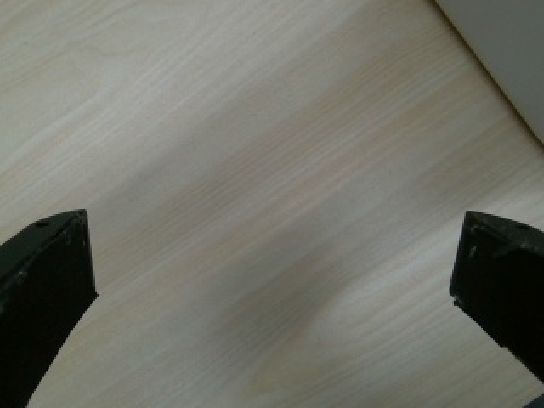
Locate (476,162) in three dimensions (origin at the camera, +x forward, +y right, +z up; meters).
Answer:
(0.179, 0.094, 0.019)

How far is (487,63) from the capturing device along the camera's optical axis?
0.573 feet

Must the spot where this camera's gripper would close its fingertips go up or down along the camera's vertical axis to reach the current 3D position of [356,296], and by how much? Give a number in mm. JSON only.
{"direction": "down", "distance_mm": 35}

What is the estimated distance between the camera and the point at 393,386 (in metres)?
0.172

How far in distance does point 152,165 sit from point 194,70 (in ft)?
0.169

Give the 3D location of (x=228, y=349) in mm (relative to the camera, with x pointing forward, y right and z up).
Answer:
(171, -21, -68)

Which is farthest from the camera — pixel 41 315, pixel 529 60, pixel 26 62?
pixel 26 62

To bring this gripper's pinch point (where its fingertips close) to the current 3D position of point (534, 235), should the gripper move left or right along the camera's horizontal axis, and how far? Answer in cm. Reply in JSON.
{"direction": "right", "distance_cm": 5.5}

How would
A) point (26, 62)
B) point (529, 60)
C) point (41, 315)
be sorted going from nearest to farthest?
point (41, 315)
point (529, 60)
point (26, 62)

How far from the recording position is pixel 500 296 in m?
0.084

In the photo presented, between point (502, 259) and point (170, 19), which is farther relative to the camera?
point (170, 19)

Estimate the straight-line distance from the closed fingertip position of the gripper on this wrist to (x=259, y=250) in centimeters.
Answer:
6.2

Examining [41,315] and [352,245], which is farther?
[352,245]

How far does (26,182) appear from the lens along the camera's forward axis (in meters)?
0.173

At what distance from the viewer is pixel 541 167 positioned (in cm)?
18.0

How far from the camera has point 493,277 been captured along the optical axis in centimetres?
8.5

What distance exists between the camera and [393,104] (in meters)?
0.180

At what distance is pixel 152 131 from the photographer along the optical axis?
17.7 centimetres

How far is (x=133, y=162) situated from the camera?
0.175 m

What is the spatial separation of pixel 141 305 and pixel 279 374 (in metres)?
0.072

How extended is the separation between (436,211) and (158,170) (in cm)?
13.2

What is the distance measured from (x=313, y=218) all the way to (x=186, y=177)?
0.209 ft

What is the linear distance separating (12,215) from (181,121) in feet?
0.317

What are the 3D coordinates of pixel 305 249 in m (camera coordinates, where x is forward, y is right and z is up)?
(0.175, 0.015, -0.021)

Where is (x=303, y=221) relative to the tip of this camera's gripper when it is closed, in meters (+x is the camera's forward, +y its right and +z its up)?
(0.061, 0.015, -0.001)

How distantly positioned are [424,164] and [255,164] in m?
0.078

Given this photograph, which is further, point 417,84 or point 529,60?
point 417,84
